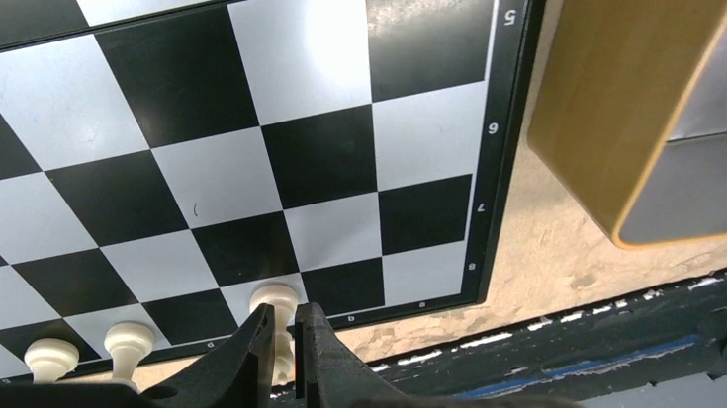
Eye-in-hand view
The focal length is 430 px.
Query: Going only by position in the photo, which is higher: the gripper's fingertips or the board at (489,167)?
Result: The board at (489,167)
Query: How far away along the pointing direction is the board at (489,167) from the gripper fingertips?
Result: Approximately 2.8 cm
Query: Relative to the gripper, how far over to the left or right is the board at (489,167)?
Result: 6.4 cm to the right
